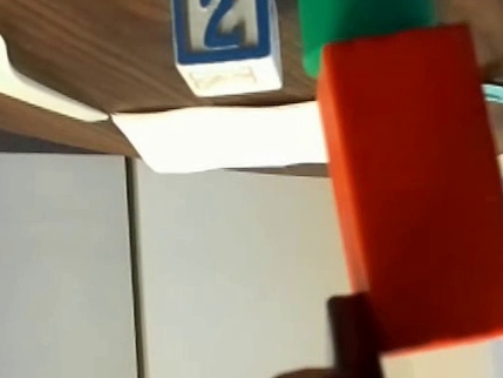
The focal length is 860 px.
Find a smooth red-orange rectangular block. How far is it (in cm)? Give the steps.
Location: (416, 183)
Edges: (385, 37), (450, 342)
Size in the image = √((450 − 385)² + (342 − 37)²) = 312 px
Real size ≈ 5.9 cm
Distance = focal length × real size ÷ size in the image = 860 × 5.9 ÷ 312 = 16.3 cm
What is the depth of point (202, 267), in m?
1.786
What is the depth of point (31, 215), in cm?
167.3
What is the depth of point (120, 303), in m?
1.731
